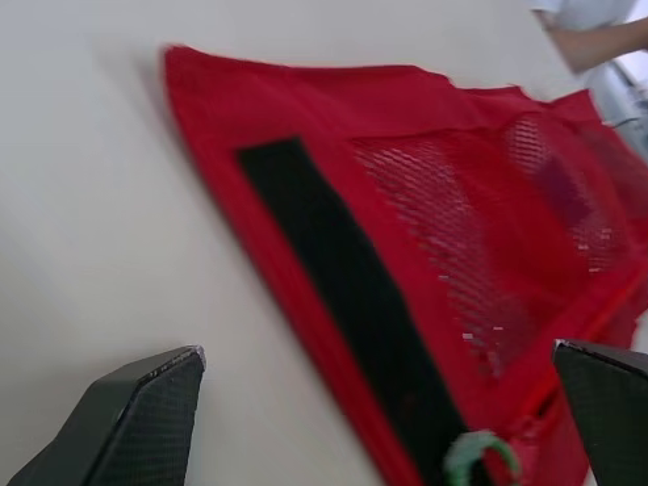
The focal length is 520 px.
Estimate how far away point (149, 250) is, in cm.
10.7
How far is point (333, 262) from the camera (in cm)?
12.1
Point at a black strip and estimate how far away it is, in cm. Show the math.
Location: (355, 287)
Endpoints: (271, 143), (447, 449)
Span in the image = sqrt((447 - 271)**2 + (449 - 143)**2) = 353 px
Real span ~ 8.5 cm
Depth = focal length * real span / span in the image = 520 * 8.5 / 353 = 12.5 cm
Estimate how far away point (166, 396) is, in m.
0.08
